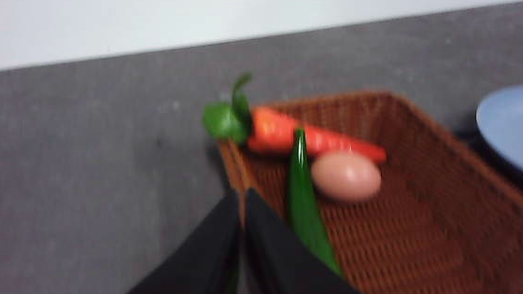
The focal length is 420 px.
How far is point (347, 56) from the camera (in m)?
0.673
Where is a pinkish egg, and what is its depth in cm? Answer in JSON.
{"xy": [346, 175], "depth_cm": 35.5}
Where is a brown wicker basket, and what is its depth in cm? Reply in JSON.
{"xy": [403, 248], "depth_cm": 33.0}
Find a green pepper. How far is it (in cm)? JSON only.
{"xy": [307, 204], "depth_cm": 33.7}
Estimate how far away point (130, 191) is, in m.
0.418
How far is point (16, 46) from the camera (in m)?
0.673
